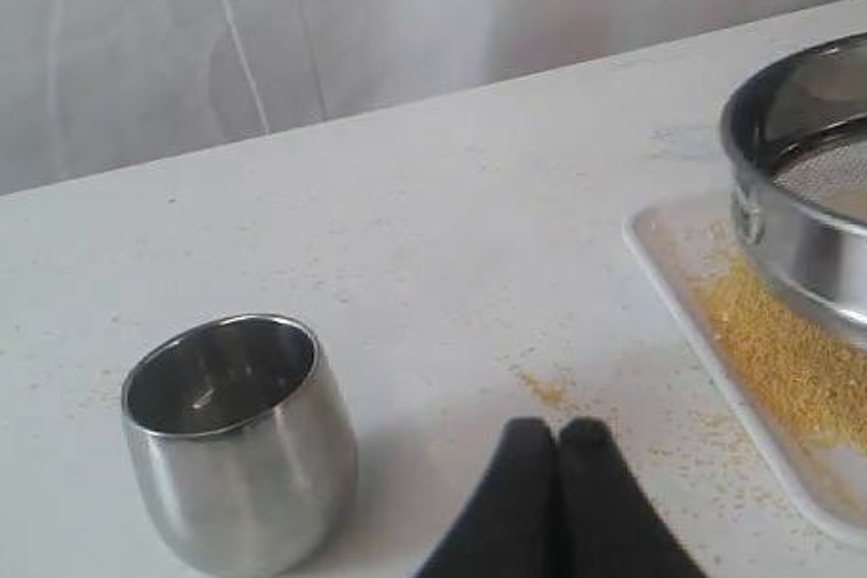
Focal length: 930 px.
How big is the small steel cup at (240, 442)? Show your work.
True size ≈ 9.5 cm
Endpoints: (202, 326), (284, 573)
Size in the image = √((284 - 202)² + (573 - 326)²) = 260 px
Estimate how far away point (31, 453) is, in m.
0.414
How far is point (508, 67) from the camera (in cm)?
82.0
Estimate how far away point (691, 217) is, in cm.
53.5
